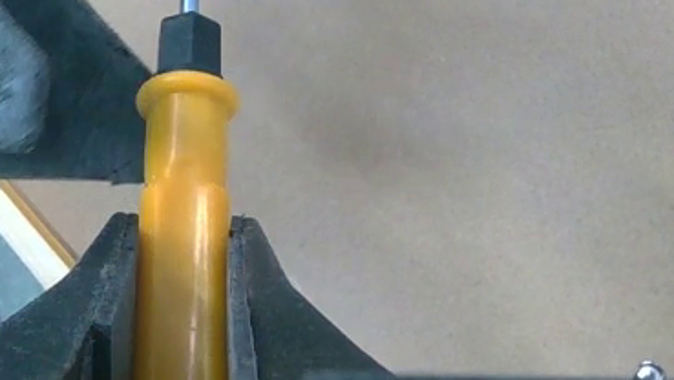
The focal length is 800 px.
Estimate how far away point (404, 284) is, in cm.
27.0
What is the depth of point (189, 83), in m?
0.14
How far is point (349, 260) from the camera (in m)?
0.28
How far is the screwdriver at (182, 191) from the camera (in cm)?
13.3
